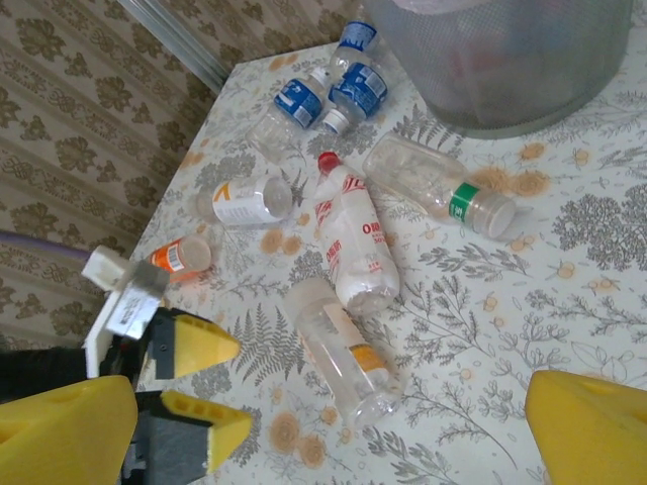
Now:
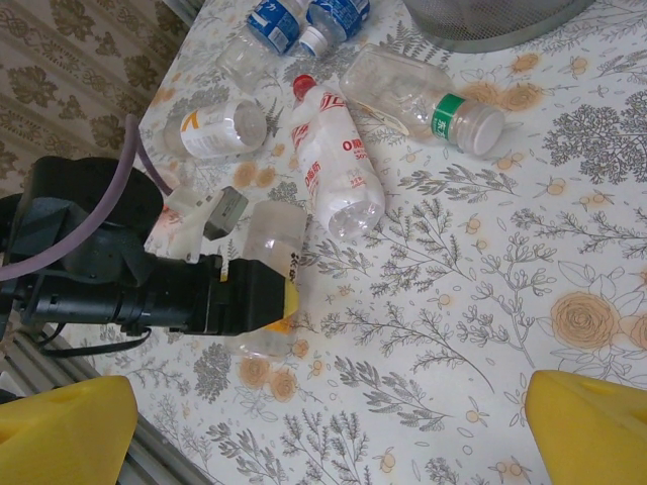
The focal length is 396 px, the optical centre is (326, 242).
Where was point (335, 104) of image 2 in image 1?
[356, 187]
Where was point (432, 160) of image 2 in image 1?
[449, 238]
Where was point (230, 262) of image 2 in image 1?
moved
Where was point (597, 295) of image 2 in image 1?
[610, 377]
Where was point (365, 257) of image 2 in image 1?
[389, 328]
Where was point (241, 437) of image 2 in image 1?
out of view
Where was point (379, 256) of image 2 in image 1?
[402, 328]
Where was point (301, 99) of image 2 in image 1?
[325, 176]
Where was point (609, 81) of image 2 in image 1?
[609, 173]
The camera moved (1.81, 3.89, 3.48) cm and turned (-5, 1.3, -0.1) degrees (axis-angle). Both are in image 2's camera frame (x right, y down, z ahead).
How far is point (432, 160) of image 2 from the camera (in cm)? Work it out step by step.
Same point in image 1: (449, 238)
Lens distortion: small
Without the rotation = (449, 238) rotated by (5, -1.3, 0.1) degrees = (440, 204)
Shift in y = 204 − 160 = 44 px
Pixels from centre = 204 − 242 = -38 px
Depth = (focal length × move down − pixels from centre × move ahead) / shift = (396 × 3.89 − (-38) × 3.48) / 44 = (1540.44 − (-132.24)) / 44 = 1672.68 / 44 = 38.0 cm
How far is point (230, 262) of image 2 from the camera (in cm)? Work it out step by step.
Same point in image 1: it moved, so can't triangulate
Depth by eye ≈ 33.3 cm
